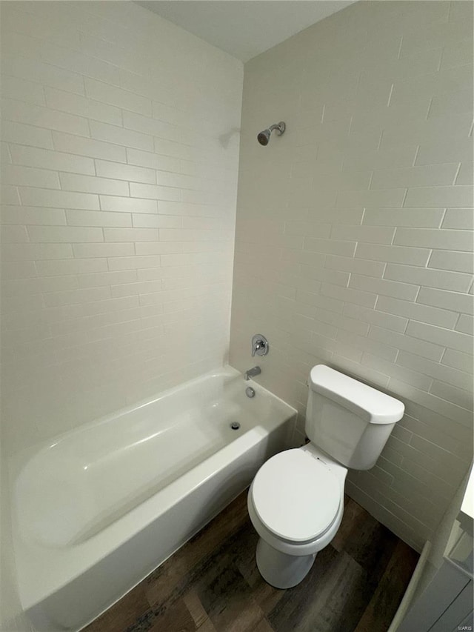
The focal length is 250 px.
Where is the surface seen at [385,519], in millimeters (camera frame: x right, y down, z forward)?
(784, 1076, 1308)

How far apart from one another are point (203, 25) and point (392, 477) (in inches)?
93.0

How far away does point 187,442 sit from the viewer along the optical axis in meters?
1.66

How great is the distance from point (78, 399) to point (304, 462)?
4.06 ft

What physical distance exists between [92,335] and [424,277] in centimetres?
157

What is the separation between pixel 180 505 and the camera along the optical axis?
1.06 meters

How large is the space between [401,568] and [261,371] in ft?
3.78

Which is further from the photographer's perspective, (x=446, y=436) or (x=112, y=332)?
(x=112, y=332)

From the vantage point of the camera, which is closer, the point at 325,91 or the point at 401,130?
the point at 401,130

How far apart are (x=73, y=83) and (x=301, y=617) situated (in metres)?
2.35

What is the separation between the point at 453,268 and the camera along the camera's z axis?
90 cm

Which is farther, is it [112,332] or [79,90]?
[112,332]

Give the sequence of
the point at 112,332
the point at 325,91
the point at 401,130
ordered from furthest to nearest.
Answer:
1. the point at 112,332
2. the point at 325,91
3. the point at 401,130

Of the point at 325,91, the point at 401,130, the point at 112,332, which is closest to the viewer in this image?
the point at 401,130

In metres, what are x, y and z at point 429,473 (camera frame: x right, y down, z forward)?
(0.86, 0.70, 1.10)

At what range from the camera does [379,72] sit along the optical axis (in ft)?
3.15

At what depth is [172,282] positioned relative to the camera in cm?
155

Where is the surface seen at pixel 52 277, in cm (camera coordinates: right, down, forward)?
(-85, -18, 114)

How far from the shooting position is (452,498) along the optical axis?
1046 mm

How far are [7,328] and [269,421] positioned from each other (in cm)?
140

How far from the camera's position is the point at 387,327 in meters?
1.10

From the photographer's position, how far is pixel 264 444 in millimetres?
1389

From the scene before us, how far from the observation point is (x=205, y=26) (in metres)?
1.17
